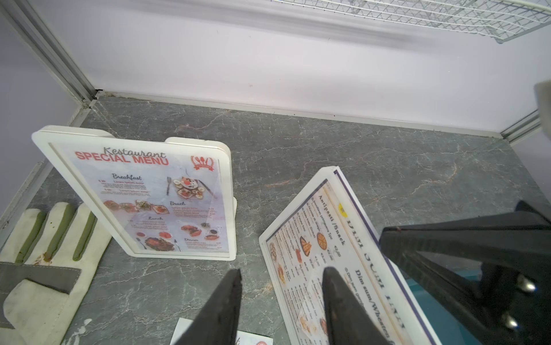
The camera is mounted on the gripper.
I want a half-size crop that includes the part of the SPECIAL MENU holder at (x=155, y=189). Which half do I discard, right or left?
right
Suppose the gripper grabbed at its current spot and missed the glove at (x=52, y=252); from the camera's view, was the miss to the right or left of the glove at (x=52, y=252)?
right
